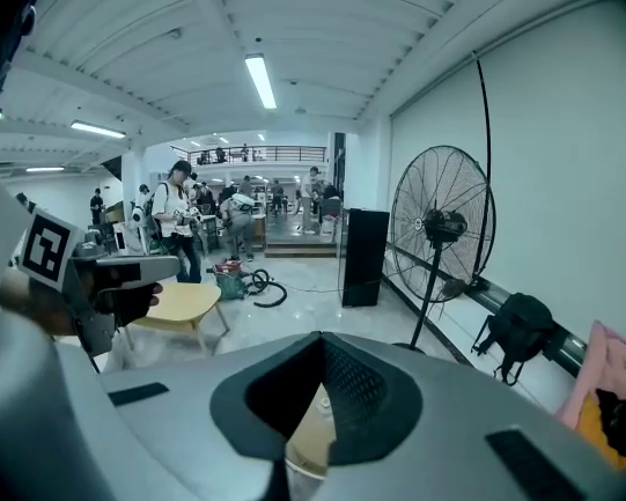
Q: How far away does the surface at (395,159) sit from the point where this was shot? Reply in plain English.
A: About 7.9 ft.
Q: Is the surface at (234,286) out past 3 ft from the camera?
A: Yep.
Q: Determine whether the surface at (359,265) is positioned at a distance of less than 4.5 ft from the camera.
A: Nope.
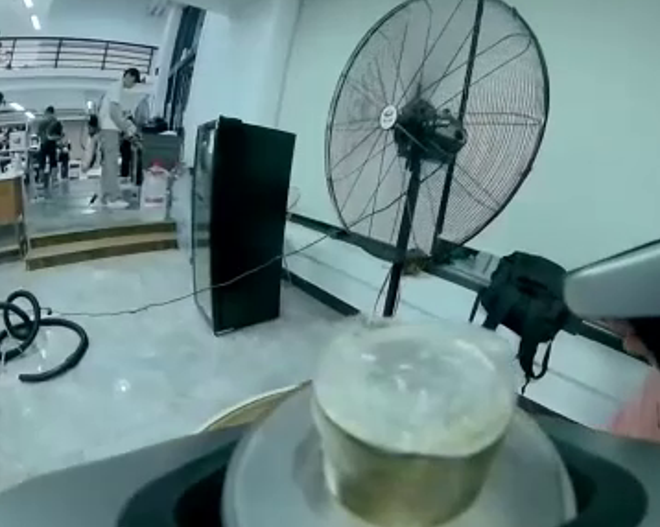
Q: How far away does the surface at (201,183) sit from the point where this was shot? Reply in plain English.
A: About 4.5 ft.
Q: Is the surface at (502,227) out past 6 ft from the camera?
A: Nope.
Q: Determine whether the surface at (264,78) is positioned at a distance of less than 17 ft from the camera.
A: Yep.
